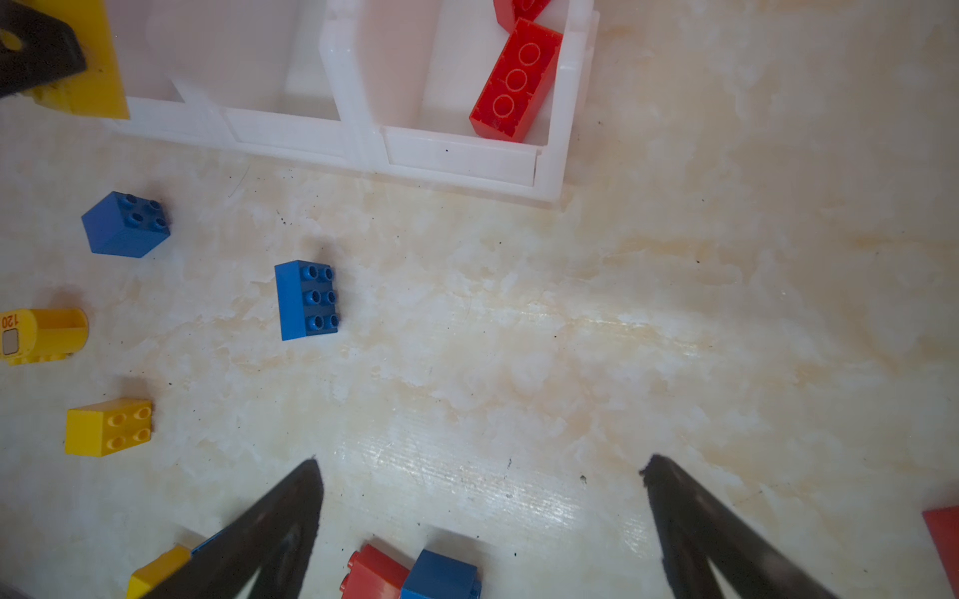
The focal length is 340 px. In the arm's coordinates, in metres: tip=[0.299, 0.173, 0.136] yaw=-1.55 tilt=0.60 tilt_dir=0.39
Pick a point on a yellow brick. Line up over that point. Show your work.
Yellow brick: at (108, 427)
Where the gripper would land: (526, 387)
Gap right in the picture ≈ -0.316 m
Gap up in the picture ≈ -0.033 m
Picture right, in the arm's axes = (cos(yaw), sin(yaw)) = (cos(-1.55), sin(-1.55)) = (0.021, -1.000)
Picture up, in the arm's axes = (-sin(yaw), cos(yaw)) = (1.000, 0.021)
Move = gap right · picture right + gap up · picture up = -0.316 · (0.021, -1.000) + (-0.033) · (1.000, 0.021) = (-0.040, 0.315) m
Goal = tip + move = (0.299, 0.173) + (-0.040, 0.315) = (0.259, 0.488) m
Length of the move = √((-0.040)² + 0.315²) = 0.318 m
Already lined up (within 0.02 m)? 0.318 ≥ 0.02, so no
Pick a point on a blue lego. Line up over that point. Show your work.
Blue lego: at (125, 223)
Where the gripper would land: (526, 387)
Gap right in the picture ≈ -0.305 m
Gap up in the picture ≈ 0.112 m
Picture right, in the arm's axes = (cos(yaw), sin(yaw)) = (cos(-1.55), sin(-1.55)) = (0.021, -1.000)
Picture up, in the arm's axes = (-sin(yaw), cos(yaw)) = (1.000, 0.021)
Move = gap right · picture right + gap up · picture up = -0.305 · (0.021, -1.000) + 0.112 · (1.000, 0.021) = (0.106, 0.307) m
Goal = tip + move = (0.299, 0.173) + (0.106, 0.307) = (0.405, 0.480) m
Length of the move = √(0.106² + 0.307²) = 0.325 m
Already lined up (within 0.02 m)? 0.325 ≥ 0.02, so no
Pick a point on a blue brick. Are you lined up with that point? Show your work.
Blue brick: at (441, 577)
Where the gripper would land: (526, 387)
Gap right in the picture ≈ -0.053 m
Gap up in the picture ≈ -0.106 m
Picture right, in the arm's axes = (cos(yaw), sin(yaw)) = (cos(-1.55), sin(-1.55)) = (0.021, -1.000)
Picture up, in the arm's axes = (-sin(yaw), cos(yaw)) = (1.000, 0.021)
Move = gap right · picture right + gap up · picture up = -0.053 · (0.021, -1.000) + (-0.106) · (1.000, 0.021) = (-0.107, 0.051) m
Goal = tip + move = (0.299, 0.173) + (-0.107, 0.051) = (0.192, 0.224) m
Length of the move = √((-0.107)² + 0.051²) = 0.119 m
Lined up (within 0.02 m)? 0.119 ≥ 0.02, so no
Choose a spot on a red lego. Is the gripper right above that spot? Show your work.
Red lego: at (521, 80)
Where the gripper would land: (526, 387)
Gap right in the picture ≈ 0.003 m
Gap up in the picture ≈ 0.178 m
Picture right, in the arm's axes = (cos(yaw), sin(yaw)) = (cos(-1.55), sin(-1.55)) = (0.021, -1.000)
Picture up, in the arm's axes = (-sin(yaw), cos(yaw)) = (1.000, 0.021)
Move = gap right · picture right + gap up · picture up = 0.003 · (0.021, -1.000) + 0.178 · (1.000, 0.021) = (0.178, 0.001) m
Goal = tip + move = (0.299, 0.173) + (0.178, 0.001) = (0.477, 0.174) m
Length of the move = √(0.178² + 0.001²) = 0.178 m
Lined up (within 0.02 m)? 0.178 ≥ 0.02, so no
